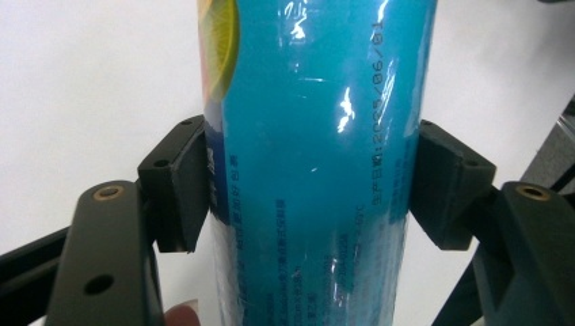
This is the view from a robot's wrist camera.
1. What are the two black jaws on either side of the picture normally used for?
Gripping and holding objects
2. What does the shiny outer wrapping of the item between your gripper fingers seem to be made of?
Clear plastic film
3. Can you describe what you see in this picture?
A shiny blue cylindrical package with dark printed text and part of a yellow fruit slice design sits between two black gripper fingers, above a white surface.
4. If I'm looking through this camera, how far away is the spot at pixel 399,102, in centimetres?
Its depth is about 7.3 centimetres.
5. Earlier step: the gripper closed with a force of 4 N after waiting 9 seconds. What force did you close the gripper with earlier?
4 N
